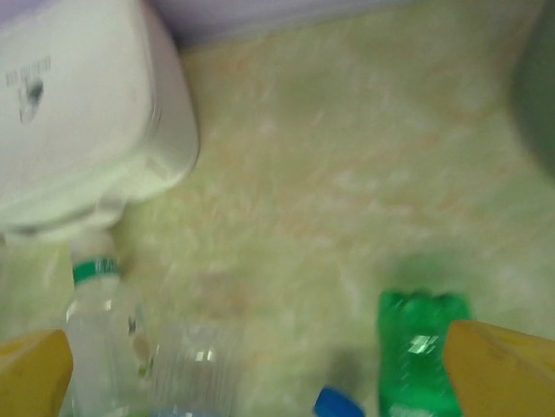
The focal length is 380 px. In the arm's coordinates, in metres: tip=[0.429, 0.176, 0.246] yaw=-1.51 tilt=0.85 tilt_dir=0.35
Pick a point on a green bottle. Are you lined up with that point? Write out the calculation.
Green bottle: pixel (420, 356)
Where the gripper would land if lowered straight down: (346, 343)
Offset right in the picture ≈ 0.050 m
Offset up in the picture ≈ -0.008 m
Picture right, in the arm's axes = (cos(yaw), sin(yaw)) = (cos(-1.51), sin(-1.51)) = (0.061, -0.998)
Picture up, in the arm's axes = (-sin(yaw), cos(yaw)) = (0.998, 0.061)
Move = offset right * picture right + offset up * picture up = 0.050 * (0.061, -0.998) + (-0.008) * (0.998, 0.061) = (-0.005, -0.050) m
New position = tip + move = (0.429, 0.176) + (-0.005, -0.050) = (0.424, 0.126) m
Length of the move = sqrt((-0.005)^2 + (-0.050)^2) = 0.050 m
Lined up (within 0.02 m)? 0.050 >= 0.02, so no
